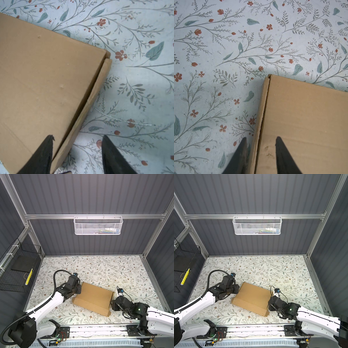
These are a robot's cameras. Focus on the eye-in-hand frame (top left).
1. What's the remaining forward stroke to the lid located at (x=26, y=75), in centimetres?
around 8.7 cm
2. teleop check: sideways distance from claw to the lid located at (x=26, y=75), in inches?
left: 3.2 in
